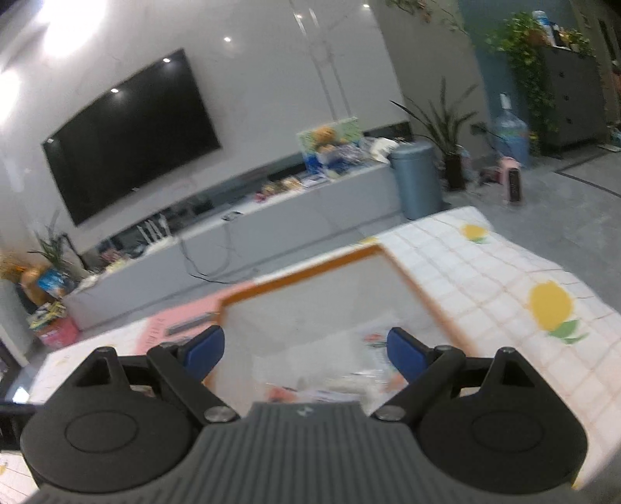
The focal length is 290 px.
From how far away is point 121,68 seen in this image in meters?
1.243

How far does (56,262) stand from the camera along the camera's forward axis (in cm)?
155.1

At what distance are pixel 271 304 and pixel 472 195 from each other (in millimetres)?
1613

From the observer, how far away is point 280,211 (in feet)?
5.086

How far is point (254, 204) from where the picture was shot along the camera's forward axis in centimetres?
165.6

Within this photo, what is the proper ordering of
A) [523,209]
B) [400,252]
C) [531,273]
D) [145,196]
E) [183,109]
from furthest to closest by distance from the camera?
[145,196]
[183,109]
[523,209]
[400,252]
[531,273]

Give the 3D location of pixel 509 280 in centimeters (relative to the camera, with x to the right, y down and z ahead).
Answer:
(29.1, 2.7, 34.4)

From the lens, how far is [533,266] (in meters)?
0.345

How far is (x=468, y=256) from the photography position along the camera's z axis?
431mm

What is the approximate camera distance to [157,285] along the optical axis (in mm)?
1621

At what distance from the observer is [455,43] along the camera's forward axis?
1.416m

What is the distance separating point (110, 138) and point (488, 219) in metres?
2.171

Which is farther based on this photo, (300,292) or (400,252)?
(400,252)

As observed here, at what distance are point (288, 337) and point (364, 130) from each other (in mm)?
1626

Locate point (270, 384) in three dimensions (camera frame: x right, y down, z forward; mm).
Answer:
(-46, 156, 346)

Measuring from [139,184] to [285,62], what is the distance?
1143mm

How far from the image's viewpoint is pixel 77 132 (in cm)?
127.9

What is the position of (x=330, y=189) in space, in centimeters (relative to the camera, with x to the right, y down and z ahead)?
(13.0, -38.9, 153.4)

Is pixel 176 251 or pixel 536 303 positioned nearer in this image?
pixel 536 303

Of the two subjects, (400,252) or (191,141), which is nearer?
(400,252)

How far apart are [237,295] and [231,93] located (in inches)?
60.99

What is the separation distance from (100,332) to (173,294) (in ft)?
2.162

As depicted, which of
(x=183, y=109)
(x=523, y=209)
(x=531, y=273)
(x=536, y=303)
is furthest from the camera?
(x=183, y=109)
